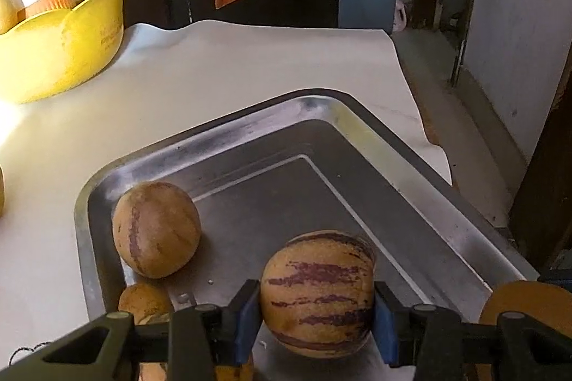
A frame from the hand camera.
Please work out how wide the striped melon-like fruit at (318,293) is. Use a full sentence. -> The real-world width of the striped melon-like fruit at (318,293) is close to 0.040 metres.
Checking: how far is the metal tray at (399,164) from the yellow bowl at (50,50)? Use a full sentence. -> From the metal tray at (399,164) to the yellow bowl it is 0.310 metres.
Let me know the depth of the white tablecloth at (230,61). Use a full sentence. -> The camera is separated from the white tablecloth by 0.384 metres.
what depth is the smaller brown fruit at (145,301) at
Use a full sentence. -> The camera depth at the smaller brown fruit at (145,301) is 0.165 metres.
Can you measure the smaller brown fruit at (145,301) to the steel tray at (366,164)? Use a full sentence. -> The segment joining the smaller brown fruit at (145,301) and the steel tray at (366,164) has a length of 0.157 metres.
